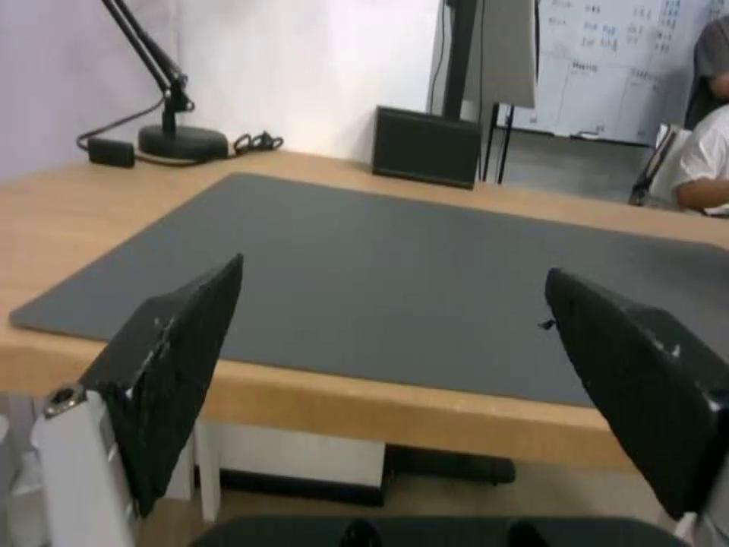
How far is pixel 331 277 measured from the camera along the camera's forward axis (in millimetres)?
316

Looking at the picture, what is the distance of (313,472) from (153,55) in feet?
2.874

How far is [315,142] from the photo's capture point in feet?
2.677

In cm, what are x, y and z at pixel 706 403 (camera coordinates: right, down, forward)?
(6.4, 1.8, 6.8)

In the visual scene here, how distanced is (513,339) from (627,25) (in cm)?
312.7

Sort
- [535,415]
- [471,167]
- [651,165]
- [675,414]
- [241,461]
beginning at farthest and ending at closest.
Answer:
[651,165] > [241,461] > [471,167] > [535,415] > [675,414]

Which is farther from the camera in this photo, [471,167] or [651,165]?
[651,165]

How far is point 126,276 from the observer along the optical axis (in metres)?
0.269

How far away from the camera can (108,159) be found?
50.8 cm

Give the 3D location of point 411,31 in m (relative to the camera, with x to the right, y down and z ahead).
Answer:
(0.099, -0.383, 0.767)

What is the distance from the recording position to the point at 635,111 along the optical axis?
105.55 inches

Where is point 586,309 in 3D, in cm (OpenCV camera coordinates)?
(6.1, 0.7, 10.0)

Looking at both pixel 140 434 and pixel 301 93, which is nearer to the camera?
pixel 140 434

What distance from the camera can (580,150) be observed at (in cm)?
287.9

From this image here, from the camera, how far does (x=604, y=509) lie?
1.202m

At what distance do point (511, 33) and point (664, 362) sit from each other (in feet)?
6.120

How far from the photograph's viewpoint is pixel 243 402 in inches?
8.49

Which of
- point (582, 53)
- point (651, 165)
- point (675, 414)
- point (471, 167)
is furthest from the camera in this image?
point (582, 53)

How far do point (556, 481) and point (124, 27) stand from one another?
1504mm

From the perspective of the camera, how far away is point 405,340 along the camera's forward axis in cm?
25.5

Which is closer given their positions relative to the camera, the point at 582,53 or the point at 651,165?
the point at 651,165

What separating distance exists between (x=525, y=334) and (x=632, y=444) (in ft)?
0.669

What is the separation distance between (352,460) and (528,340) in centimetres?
88.6
